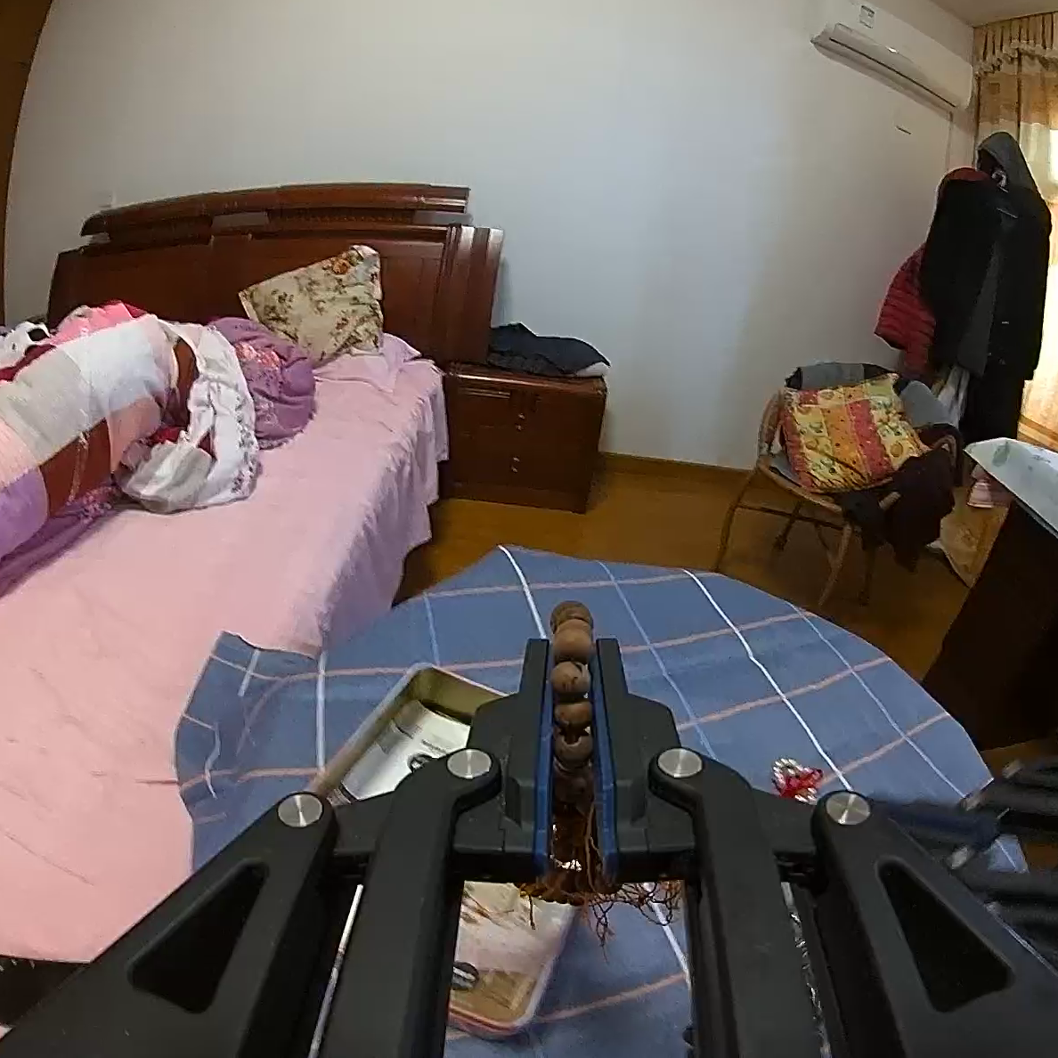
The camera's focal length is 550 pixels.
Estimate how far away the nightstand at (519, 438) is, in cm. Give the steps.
True size ~ 44.5 cm
Opposite edges: (512, 504), (526, 375)
Apparent size = sqrt((526 - 512)**2 + (504 - 375)**2) = 130 px
Distance from the camera = focal length * true size / apparent size = 550 * 44.5 / 130 = 188.3 cm
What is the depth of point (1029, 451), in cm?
94.9
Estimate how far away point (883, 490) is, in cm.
130.8
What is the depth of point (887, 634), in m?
1.53
